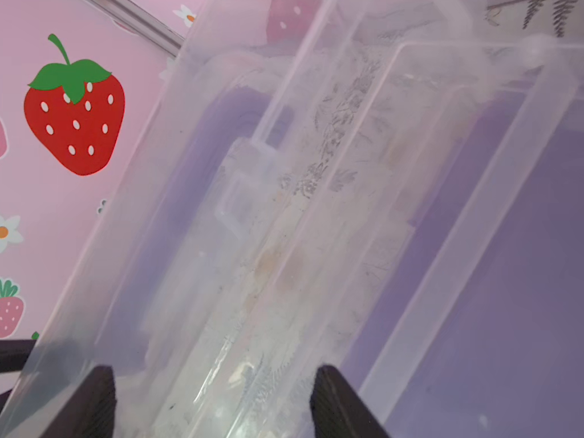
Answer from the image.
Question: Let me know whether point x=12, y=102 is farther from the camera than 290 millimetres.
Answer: Yes.

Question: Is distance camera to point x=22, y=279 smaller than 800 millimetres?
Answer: Yes.

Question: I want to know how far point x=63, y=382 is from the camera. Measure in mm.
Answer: 146

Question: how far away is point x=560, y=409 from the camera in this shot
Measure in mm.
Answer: 224

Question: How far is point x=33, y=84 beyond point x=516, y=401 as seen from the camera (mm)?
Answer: 305

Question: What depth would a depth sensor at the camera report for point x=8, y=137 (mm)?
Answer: 536

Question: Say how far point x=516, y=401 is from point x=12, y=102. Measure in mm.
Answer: 682

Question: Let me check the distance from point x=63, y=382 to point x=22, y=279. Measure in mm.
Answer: 581

